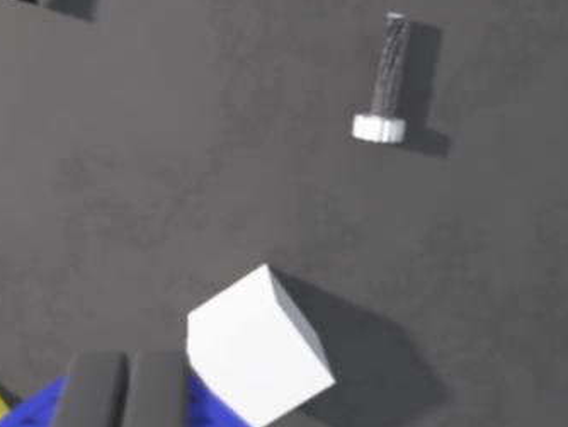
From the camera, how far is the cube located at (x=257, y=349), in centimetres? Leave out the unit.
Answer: 20.1
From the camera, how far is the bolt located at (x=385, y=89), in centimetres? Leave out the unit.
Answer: 20.5
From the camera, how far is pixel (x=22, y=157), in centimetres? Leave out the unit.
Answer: 20.7
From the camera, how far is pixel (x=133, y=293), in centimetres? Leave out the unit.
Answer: 22.4
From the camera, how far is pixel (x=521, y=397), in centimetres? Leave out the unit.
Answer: 25.0
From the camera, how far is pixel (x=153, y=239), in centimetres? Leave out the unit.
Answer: 21.9
